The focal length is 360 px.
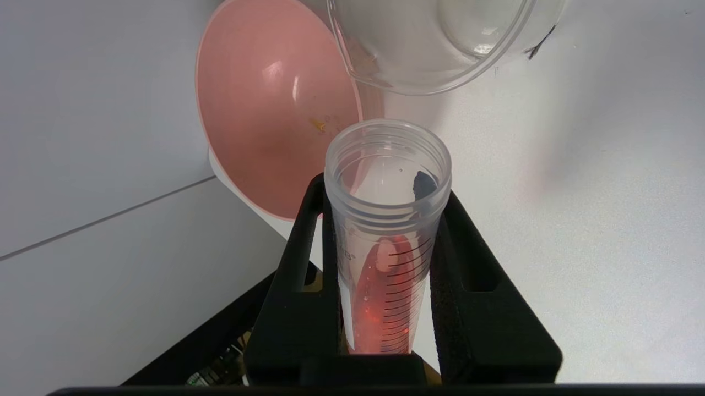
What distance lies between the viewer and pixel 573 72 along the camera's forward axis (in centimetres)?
19.7

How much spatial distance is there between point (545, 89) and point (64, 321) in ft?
1.635

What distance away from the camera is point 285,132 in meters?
0.305

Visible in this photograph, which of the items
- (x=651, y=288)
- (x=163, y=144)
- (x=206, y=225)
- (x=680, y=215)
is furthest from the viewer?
(x=206, y=225)

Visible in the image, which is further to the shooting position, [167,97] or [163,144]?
[163,144]

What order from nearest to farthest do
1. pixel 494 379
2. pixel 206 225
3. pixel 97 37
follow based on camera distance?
pixel 494 379 < pixel 97 37 < pixel 206 225

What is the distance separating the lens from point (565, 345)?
0.850ft

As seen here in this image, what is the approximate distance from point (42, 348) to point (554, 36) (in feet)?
1.773

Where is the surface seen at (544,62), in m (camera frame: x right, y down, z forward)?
(0.113, -0.076, 0.202)

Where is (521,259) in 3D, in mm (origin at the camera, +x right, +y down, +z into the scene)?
(124, 46, 254)

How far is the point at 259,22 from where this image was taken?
0.244m

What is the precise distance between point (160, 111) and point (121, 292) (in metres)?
0.245

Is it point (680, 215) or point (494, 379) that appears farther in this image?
point (680, 215)

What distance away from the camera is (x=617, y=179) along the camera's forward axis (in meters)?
0.203

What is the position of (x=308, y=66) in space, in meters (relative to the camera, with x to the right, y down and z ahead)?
(-0.031, -0.100, 0.274)

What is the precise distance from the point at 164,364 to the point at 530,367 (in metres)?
0.741

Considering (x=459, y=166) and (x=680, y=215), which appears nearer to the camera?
(x=680, y=215)

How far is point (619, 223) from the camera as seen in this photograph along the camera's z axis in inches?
8.28

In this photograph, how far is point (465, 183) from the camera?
25.7 centimetres

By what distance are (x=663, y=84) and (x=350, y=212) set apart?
7.38 inches

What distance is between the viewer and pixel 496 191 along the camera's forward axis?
0.246 metres

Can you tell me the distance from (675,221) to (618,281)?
0.165 feet

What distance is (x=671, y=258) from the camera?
0.202 m
